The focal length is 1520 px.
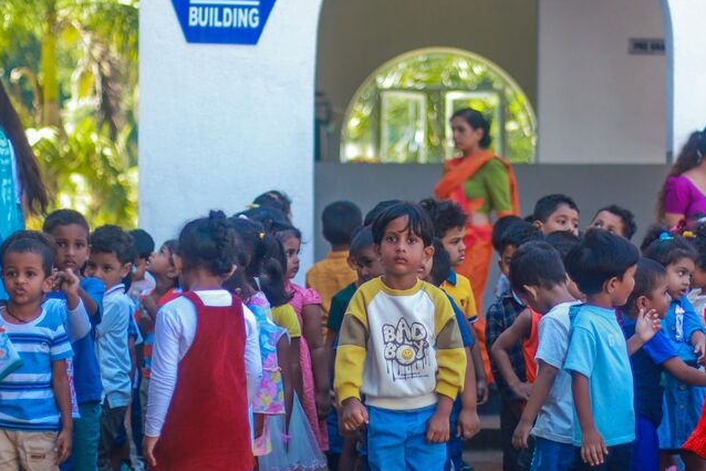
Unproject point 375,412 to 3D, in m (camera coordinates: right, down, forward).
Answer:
(0.08, 0.65, 5.62)

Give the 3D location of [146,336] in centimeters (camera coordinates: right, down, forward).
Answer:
(-105, 51, 778)

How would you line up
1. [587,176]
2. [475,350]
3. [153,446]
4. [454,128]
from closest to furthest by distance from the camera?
[153,446] → [475,350] → [454,128] → [587,176]

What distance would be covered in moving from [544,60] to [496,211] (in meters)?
4.08

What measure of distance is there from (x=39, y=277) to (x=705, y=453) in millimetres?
2842

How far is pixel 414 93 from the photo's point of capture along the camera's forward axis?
2249 cm

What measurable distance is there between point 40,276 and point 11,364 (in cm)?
33

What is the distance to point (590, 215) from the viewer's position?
1136 centimetres

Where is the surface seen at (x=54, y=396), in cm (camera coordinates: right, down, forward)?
(-110, 59, 564)

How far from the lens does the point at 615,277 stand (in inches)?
218

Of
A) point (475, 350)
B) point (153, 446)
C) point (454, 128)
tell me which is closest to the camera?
point (153, 446)

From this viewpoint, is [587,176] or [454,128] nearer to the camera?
[454,128]

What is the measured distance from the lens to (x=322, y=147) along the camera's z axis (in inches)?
652

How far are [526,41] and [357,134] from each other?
4150 millimetres

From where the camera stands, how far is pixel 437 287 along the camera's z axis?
6.01m

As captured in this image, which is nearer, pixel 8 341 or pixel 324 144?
pixel 8 341

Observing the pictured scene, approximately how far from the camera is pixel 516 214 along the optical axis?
8.73 metres

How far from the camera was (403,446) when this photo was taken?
18.4 ft

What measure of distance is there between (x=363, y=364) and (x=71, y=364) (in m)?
1.12

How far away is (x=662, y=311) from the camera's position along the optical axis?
241 inches

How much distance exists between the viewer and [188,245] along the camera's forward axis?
5.54 metres

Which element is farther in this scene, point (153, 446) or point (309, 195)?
point (309, 195)

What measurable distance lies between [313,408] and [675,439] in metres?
1.61
